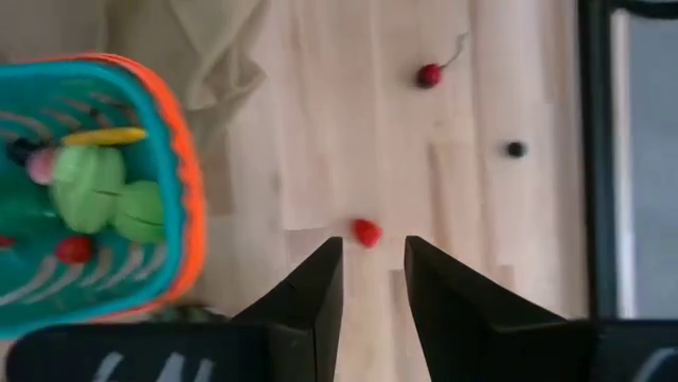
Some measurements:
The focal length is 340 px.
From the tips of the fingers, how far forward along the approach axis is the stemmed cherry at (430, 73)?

I'd say 21.3 cm.

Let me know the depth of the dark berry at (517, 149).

Looks like 30.4 cm.

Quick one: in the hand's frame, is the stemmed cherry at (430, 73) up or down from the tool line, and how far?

Shift 4.7 cm up.

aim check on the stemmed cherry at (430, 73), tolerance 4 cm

No

